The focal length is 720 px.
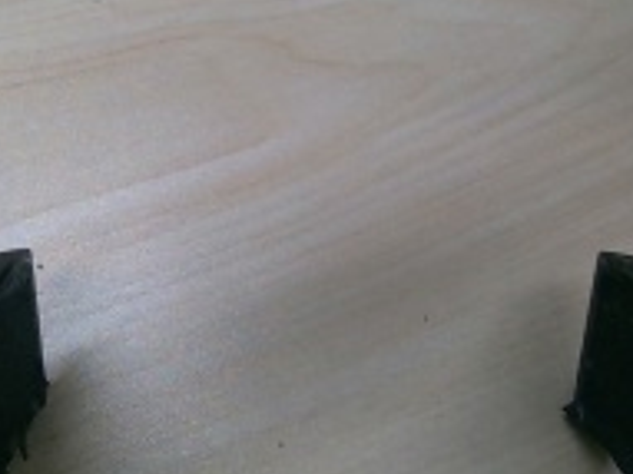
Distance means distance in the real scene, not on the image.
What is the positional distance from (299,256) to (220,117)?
3.2 cm

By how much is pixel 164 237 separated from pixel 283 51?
0.046m

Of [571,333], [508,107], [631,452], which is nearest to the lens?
[631,452]

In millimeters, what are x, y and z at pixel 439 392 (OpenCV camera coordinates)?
(17, 23, 105)

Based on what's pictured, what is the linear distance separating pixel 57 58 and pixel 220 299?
0.197 ft

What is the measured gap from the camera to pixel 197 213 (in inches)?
4.64

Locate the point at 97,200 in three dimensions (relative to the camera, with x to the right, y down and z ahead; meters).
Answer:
(-0.037, -0.006, 0.118)

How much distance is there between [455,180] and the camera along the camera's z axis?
0.411ft

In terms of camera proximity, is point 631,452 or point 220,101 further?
point 220,101

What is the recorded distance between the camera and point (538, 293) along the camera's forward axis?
115 mm

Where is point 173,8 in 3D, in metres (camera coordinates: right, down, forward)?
(-0.029, -0.045, 0.142)

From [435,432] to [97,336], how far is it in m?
0.051

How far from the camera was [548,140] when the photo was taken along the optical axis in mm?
132

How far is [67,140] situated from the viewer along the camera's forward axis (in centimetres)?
12.4

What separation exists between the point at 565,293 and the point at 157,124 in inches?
2.90

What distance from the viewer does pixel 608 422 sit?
89mm

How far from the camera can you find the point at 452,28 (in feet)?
0.475

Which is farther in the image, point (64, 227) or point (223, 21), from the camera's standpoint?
point (223, 21)

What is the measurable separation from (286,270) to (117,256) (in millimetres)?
27

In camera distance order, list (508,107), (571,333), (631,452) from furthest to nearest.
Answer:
(508,107) → (571,333) → (631,452)

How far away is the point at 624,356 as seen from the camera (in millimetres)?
86

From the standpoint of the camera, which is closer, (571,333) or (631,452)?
(631,452)

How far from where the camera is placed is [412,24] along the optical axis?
14.4 centimetres
